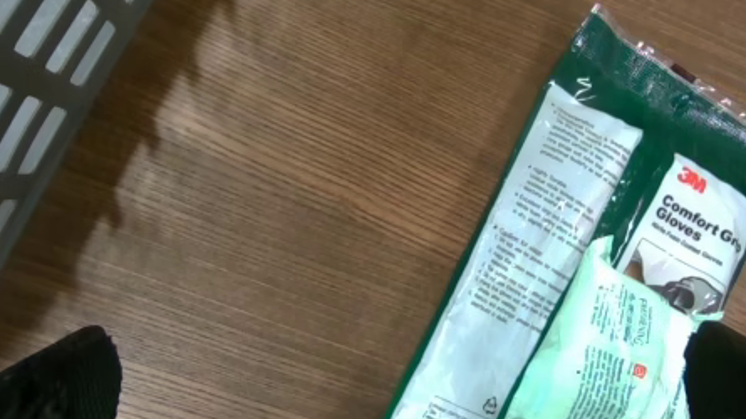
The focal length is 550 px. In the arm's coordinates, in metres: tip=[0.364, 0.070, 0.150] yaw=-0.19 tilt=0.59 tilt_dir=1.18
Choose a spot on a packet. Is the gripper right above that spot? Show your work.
Packet: at (642, 165)
Spot straight below the gripper: (354, 278)
Gap right in the image: about 0.140 m
Gap up in the image: about 0.054 m
Image right, in the arm's axes = (cos(yaw), sin(yaw)) = (cos(-0.19), sin(-0.19)) = (0.982, -0.189)
Image up, in the arm's axes = (-sin(yaw), cos(yaw)) = (0.189, 0.982)
Move = gap right * image right + gap up * image up = 0.140 * (0.982, -0.189) + 0.054 * (0.189, 0.982) = (0.148, 0.027) m
Target = tip + move = (0.364, 0.070) + (0.148, 0.027) = (0.512, 0.097) m
Length of the move = sqrt(0.148^2 + 0.027^2) = 0.150 m
Lined up (within 0.02 m)? 0.150 >= 0.02, so no
